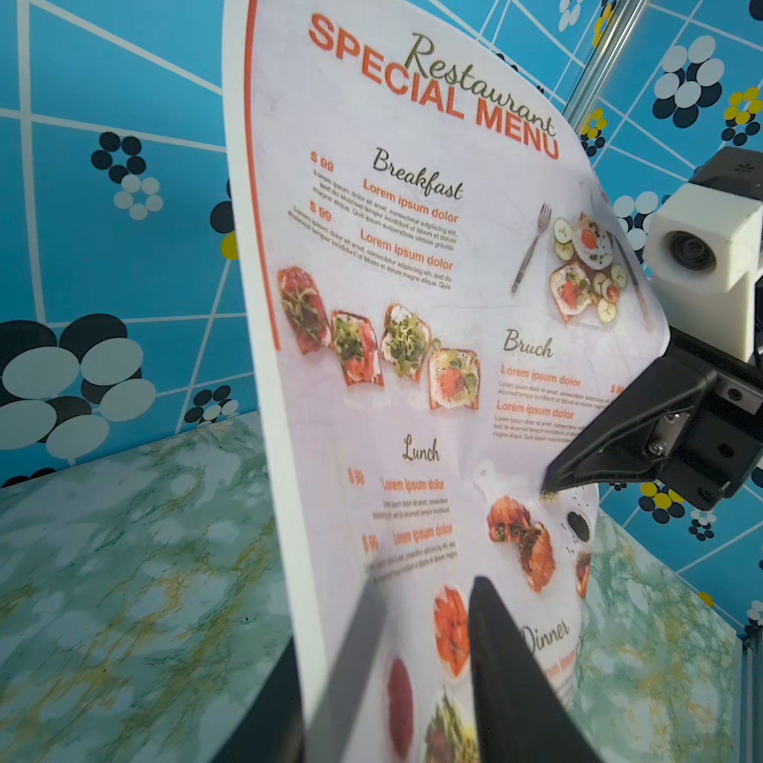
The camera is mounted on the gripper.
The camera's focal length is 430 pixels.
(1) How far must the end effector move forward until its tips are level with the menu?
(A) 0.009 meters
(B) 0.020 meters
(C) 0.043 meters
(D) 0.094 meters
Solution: D
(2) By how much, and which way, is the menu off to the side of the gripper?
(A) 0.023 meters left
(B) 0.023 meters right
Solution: B
